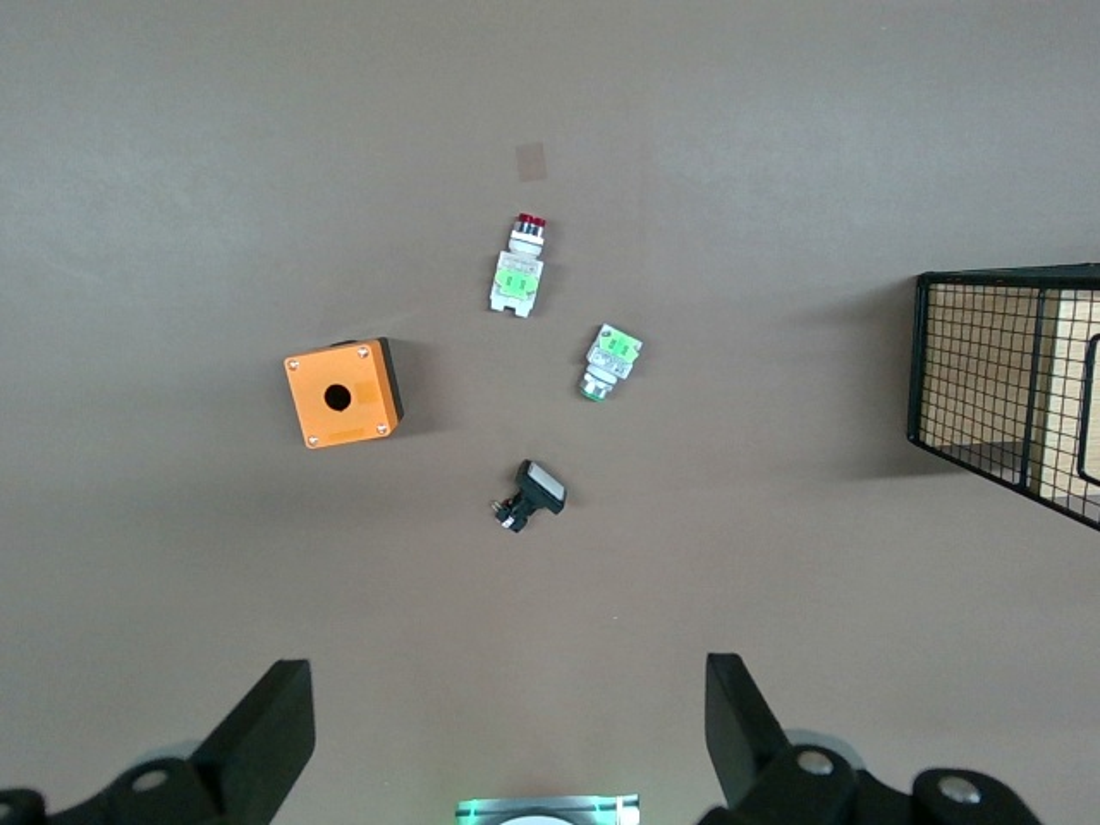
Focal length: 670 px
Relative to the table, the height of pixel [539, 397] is 0.000 m.
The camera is 0.596 m above the table.
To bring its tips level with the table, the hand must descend 0.450 m.
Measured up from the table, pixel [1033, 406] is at 0.147 m.
